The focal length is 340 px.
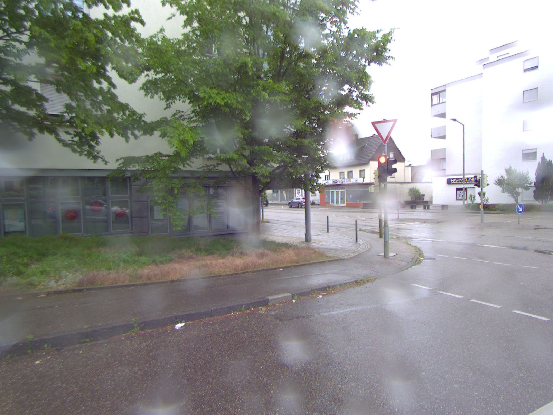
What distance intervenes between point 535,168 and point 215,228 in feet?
97.1

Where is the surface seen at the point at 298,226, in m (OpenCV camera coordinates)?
(1.46, 1.17, 22.28)

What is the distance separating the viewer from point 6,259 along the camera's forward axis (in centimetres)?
645

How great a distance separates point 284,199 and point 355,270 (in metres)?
57.2

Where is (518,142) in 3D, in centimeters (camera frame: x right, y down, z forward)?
(2384, -613, 3252)

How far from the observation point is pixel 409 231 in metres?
18.6

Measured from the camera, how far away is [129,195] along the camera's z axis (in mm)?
11395

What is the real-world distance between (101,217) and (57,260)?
4.75m

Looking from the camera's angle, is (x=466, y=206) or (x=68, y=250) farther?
(x=466, y=206)

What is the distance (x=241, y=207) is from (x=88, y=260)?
23.0 feet

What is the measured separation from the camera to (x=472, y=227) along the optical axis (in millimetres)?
19317

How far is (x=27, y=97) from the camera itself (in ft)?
22.4

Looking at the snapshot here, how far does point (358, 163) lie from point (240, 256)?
46426 millimetres

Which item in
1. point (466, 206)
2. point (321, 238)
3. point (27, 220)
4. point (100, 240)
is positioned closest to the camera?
point (100, 240)

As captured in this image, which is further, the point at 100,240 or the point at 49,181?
the point at 49,181

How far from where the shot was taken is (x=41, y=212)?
10.5 metres

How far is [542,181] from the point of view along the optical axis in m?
28.0

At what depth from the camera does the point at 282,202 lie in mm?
65244

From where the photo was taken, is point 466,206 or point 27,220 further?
point 466,206

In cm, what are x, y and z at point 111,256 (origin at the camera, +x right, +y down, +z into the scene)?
(-322, 93, 680)

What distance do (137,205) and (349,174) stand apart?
45836 mm

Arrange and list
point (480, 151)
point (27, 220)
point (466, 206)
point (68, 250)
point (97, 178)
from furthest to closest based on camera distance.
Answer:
point (480, 151), point (466, 206), point (97, 178), point (27, 220), point (68, 250)

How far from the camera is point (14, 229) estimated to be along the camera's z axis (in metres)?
9.95
